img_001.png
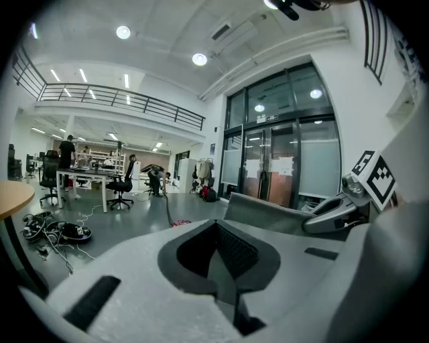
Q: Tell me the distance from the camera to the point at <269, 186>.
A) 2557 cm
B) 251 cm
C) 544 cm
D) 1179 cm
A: B
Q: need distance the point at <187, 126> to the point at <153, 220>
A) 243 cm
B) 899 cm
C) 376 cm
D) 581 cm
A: C
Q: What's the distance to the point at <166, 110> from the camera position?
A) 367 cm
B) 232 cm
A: A
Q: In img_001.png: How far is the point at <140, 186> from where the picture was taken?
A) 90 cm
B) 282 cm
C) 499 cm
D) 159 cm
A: C
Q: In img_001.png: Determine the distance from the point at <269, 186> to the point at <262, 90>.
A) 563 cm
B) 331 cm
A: B
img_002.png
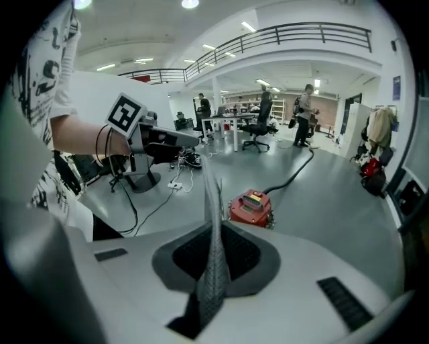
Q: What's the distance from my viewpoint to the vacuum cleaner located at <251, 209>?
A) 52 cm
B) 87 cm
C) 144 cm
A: A
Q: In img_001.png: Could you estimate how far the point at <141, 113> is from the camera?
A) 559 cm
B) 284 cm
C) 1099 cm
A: B
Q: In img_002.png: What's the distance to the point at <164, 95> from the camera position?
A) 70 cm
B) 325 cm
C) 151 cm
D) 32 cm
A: B
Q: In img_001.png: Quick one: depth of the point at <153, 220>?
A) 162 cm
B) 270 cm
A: A
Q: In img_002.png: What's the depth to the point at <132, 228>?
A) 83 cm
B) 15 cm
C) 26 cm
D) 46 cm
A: A
